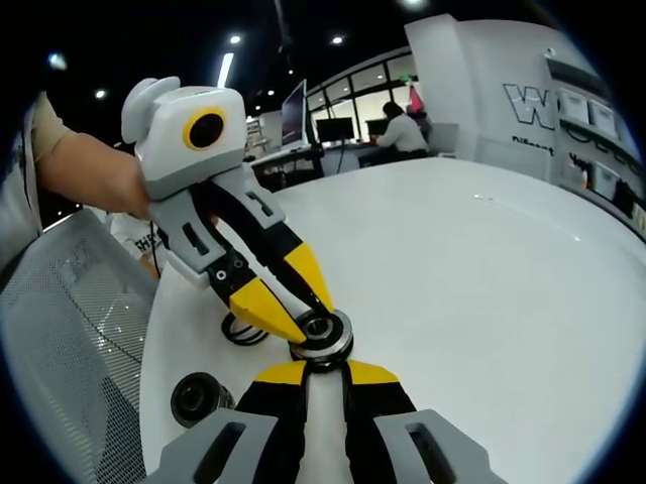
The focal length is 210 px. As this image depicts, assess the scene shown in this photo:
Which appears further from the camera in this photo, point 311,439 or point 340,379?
point 340,379

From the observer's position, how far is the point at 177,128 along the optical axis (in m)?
0.07

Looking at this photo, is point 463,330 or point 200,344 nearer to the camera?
point 463,330

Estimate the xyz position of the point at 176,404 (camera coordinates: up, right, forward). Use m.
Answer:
(-0.086, -0.087, 0.079)

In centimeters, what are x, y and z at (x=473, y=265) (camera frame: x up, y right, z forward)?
(-0.9, 14.7, 17.5)

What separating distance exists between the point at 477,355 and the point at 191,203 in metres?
0.20

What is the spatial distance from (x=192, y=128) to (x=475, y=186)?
0.56 m

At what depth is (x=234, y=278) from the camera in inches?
4.15

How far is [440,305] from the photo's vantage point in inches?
5.74

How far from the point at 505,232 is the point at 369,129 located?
336.4 cm

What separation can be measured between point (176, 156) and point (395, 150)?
2.13 meters

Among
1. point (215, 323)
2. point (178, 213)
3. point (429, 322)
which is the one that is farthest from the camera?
point (215, 323)

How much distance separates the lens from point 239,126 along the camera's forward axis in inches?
4.27

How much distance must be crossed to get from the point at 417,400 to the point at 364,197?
1.221ft

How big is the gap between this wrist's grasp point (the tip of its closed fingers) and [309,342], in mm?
19

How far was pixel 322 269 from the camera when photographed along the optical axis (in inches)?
8.43

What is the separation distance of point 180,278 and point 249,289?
21.5 centimetres

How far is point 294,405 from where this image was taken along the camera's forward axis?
0.06 m

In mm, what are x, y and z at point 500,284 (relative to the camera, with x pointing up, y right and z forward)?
(-26, 158, 145)

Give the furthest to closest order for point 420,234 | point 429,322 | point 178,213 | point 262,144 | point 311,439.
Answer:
1. point 262,144
2. point 420,234
3. point 429,322
4. point 178,213
5. point 311,439

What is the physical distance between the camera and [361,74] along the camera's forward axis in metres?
2.64

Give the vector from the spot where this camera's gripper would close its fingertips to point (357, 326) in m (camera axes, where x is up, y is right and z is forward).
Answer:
(0.012, 0.019, 0.020)

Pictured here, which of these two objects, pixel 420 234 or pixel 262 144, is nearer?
pixel 420 234

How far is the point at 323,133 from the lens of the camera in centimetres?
219.3

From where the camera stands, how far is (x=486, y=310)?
128 millimetres

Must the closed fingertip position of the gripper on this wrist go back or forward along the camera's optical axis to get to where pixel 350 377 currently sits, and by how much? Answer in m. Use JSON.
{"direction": "back", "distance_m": 0.040}

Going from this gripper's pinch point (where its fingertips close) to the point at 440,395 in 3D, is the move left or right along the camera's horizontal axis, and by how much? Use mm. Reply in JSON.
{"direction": "right", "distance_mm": 60}
